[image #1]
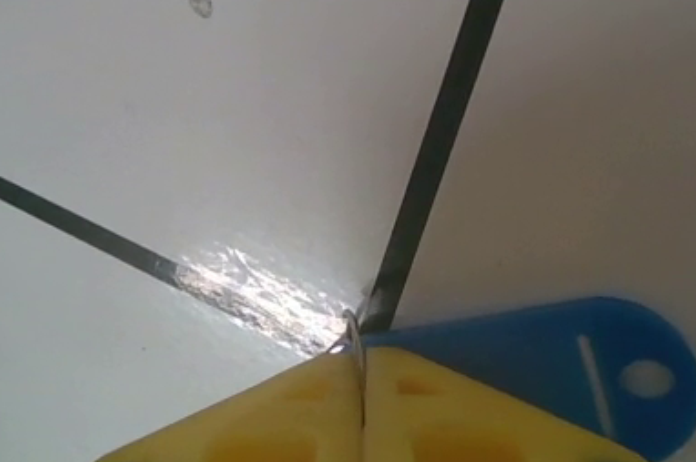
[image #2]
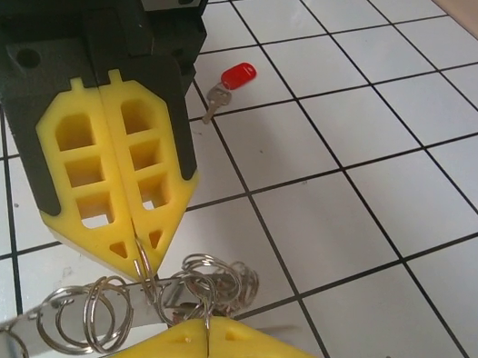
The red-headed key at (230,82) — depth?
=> 39.4 centimeters
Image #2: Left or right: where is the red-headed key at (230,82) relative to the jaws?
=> right
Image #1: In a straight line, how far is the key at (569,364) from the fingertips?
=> 2.6 centimeters
